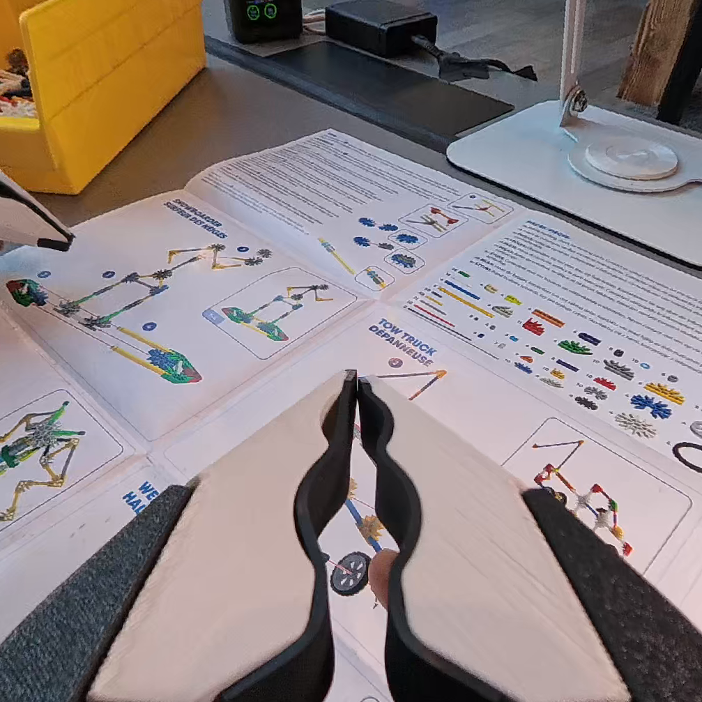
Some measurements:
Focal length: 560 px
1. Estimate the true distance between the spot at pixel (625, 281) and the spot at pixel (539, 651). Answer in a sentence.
In the real scene, the spot at pixel (625, 281) and the spot at pixel (539, 651) are separated by 11.8 inches, point to point.
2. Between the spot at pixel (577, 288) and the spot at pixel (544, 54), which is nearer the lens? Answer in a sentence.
Between the spot at pixel (544, 54) and the spot at pixel (577, 288), the one closer to the camera is the spot at pixel (577, 288).
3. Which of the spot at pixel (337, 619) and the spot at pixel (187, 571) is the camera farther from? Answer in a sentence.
Given the spot at pixel (337, 619) and the spot at pixel (187, 571), the farther one from the lens is the spot at pixel (337, 619).
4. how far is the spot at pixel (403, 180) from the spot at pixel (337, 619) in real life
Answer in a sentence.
From the spot at pixel (337, 619) to the spot at pixel (403, 180) it is 12.6 inches.
